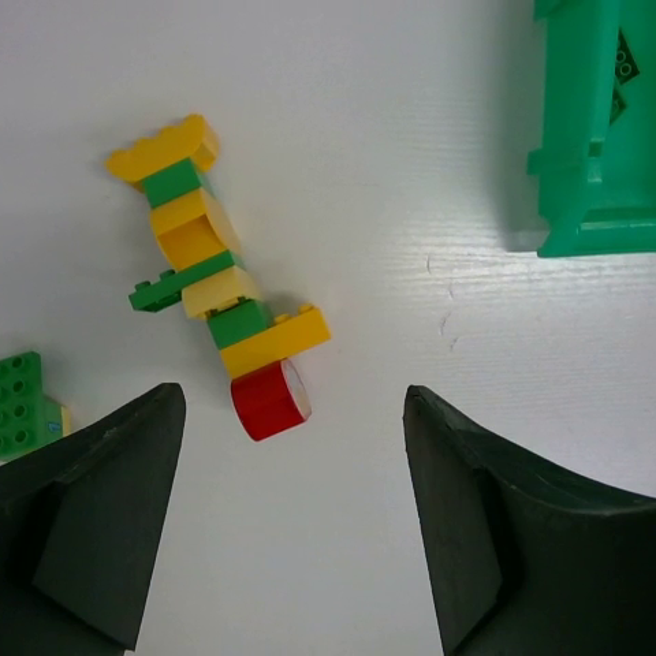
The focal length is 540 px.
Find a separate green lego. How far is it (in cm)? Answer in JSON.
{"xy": [28, 420], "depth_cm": 32.4}
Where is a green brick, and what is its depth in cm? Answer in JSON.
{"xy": [179, 178], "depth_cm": 29.6}
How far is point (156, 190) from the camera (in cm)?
29.7
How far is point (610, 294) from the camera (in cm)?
34.9
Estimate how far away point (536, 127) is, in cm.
32.8
